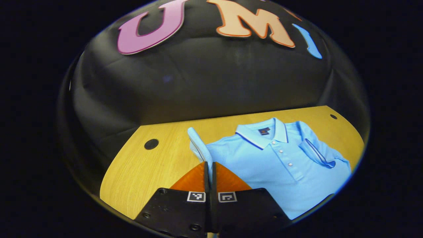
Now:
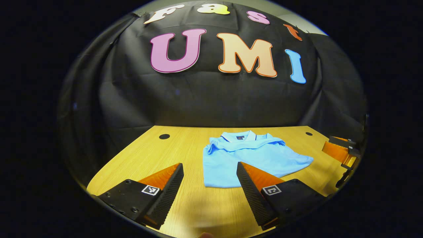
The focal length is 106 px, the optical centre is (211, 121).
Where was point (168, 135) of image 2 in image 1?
[157, 141]
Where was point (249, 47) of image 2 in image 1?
[254, 13]
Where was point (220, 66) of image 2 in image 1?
[219, 29]
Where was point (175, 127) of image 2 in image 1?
[167, 125]
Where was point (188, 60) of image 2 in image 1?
[168, 28]
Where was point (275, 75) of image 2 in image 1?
[293, 45]
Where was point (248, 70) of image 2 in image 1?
[261, 36]
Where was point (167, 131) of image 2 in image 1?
[155, 133]
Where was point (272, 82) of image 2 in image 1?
[291, 53]
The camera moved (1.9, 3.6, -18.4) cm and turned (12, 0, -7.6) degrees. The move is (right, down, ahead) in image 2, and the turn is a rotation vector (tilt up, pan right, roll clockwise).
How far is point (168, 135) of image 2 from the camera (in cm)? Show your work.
In image 1: (157, 141)
Lens distortion: too large to triangulate
Depth by eye: about 46.3 cm
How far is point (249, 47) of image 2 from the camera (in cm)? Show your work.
In image 1: (254, 13)
Lens distortion: too large to triangulate
Depth by eye: about 40.8 cm
